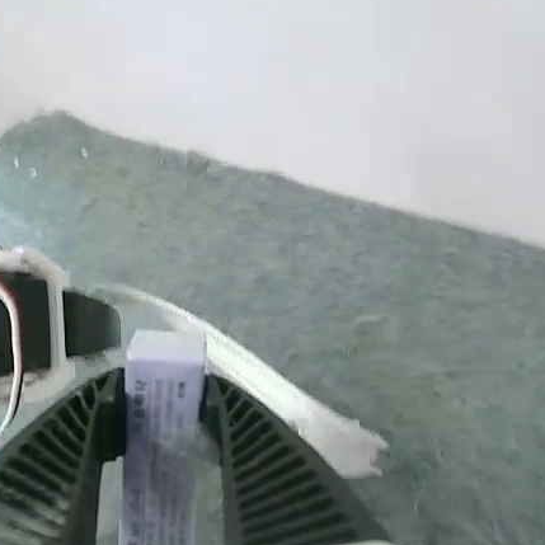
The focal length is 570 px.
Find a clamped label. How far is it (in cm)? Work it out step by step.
Pixel: (165, 367)
Opposite edges: (125, 455), (192, 458)
Size in pixels = √((192 - 125)² + (458 - 455)²) = 67 px
Physical size ≈ 1.5 cm
Distance = focal length · physical size / size in pixels = 570 · 1.5 / 67 = 12.8 cm
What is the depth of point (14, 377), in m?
0.189
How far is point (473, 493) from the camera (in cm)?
36.4
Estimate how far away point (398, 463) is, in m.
0.386
